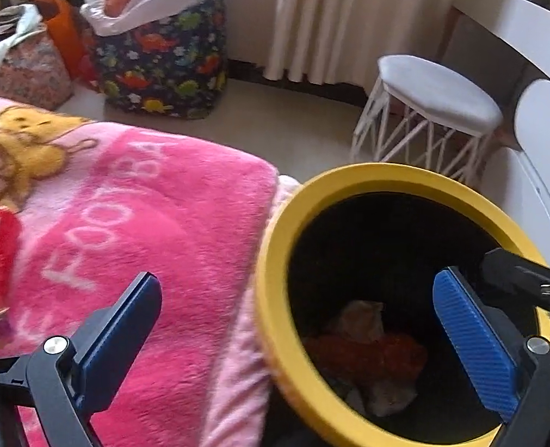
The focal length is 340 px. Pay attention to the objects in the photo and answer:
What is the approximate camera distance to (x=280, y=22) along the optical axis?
106.0 centimetres

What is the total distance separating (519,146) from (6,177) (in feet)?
3.127

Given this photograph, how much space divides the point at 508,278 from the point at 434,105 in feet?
2.066

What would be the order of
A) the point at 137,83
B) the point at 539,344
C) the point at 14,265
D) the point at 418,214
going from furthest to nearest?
the point at 137,83, the point at 418,214, the point at 14,265, the point at 539,344

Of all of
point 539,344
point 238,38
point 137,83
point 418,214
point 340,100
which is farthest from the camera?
point 340,100

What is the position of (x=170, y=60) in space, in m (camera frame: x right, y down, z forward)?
(-0.352, -0.525, 0.971)

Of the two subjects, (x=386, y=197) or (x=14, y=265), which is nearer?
(x=14, y=265)

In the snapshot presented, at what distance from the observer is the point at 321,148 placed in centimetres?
120.2

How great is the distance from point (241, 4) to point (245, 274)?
128.1cm

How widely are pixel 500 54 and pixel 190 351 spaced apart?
151.8 centimetres

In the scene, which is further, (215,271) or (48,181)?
(48,181)

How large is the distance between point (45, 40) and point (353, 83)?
4.401 feet

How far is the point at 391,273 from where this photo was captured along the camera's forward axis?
0.379m

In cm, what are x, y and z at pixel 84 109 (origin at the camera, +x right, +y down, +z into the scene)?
(-80.2, -44.5, 117.2)

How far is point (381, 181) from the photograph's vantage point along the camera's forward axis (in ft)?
0.989

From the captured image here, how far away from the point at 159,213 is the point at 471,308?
0.783 feet

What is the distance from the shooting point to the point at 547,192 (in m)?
0.503

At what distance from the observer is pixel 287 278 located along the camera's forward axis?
226 mm

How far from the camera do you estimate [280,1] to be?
3.285 feet

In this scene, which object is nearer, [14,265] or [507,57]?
[14,265]

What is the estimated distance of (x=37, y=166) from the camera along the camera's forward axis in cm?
26.7

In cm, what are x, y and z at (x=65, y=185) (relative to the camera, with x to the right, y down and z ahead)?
(-19.7, -3.0, 26.9)

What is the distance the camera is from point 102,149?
29.6 cm
